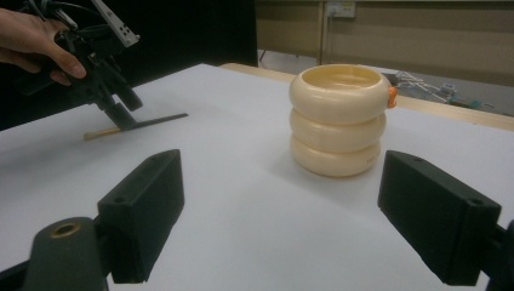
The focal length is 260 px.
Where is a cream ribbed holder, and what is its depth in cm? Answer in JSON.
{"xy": [341, 93], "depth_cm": 23.7}
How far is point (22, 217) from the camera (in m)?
0.275
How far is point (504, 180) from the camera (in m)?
0.266
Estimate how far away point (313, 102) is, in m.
0.249
